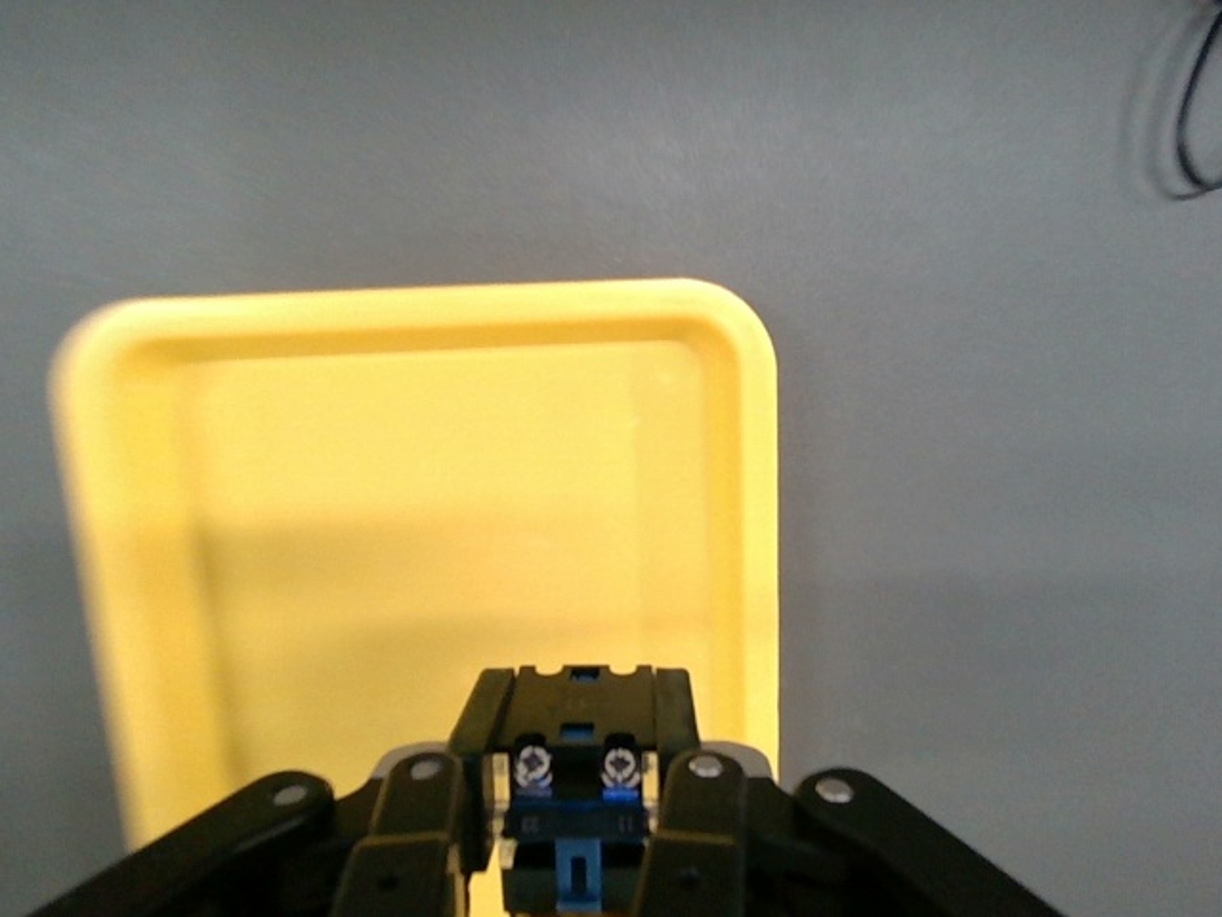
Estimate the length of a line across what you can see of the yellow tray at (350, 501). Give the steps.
Actual span ≈ 27.2 cm
Opposite edges: (83, 579), (777, 490)
Apparent span = √((777 − 83)² + (579 − 490)²) = 700 px
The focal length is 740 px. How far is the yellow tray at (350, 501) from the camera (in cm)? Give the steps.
Distance from the camera = focal length × actual span / apparent span = 740 × 27.2 / 700 = 28.8 cm
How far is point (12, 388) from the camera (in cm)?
29.7
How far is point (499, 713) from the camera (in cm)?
14.1
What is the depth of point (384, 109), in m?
0.288
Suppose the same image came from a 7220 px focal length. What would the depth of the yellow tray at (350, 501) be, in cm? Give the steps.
Distance from the camera = focal length × actual span / apparent span = 7220 × 27.2 / 700 = 280.5 cm
